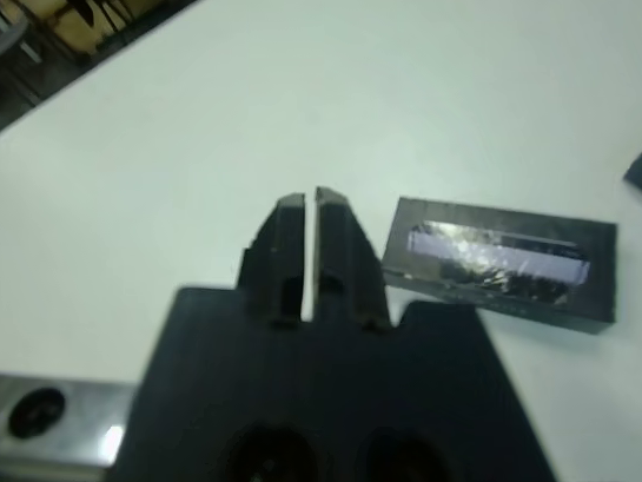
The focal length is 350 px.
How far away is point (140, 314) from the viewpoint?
0.280 meters

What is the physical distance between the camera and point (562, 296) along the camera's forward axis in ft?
0.587

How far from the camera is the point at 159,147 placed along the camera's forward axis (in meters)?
0.373

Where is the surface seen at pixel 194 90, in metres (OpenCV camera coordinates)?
(-0.150, -0.180, 0.402)

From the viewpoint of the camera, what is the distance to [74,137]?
443 mm

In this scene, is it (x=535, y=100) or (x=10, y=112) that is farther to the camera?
(x=10, y=112)

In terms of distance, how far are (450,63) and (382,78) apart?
5.8 centimetres

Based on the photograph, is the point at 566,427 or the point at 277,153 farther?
the point at 277,153

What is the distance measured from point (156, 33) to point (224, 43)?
0.159 meters

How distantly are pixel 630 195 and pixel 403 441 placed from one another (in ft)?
0.810

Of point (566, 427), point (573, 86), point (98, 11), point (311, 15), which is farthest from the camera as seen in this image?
point (98, 11)

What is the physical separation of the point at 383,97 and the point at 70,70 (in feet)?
8.273

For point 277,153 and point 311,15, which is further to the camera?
point 311,15

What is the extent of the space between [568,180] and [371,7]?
0.275m

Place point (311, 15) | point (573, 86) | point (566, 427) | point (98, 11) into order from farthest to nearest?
point (98, 11) > point (311, 15) > point (573, 86) > point (566, 427)

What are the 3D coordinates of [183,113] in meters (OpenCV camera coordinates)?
(-0.158, -0.146, 0.388)

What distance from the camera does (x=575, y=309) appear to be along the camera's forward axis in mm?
175

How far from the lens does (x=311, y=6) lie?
40.5 cm

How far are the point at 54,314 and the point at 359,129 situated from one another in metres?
0.324

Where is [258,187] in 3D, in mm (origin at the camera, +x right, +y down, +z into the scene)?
(-55, -47, 301)

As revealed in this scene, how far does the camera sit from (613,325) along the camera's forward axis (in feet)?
0.614

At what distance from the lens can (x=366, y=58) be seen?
33.4 cm

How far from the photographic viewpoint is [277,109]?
34.1 centimetres
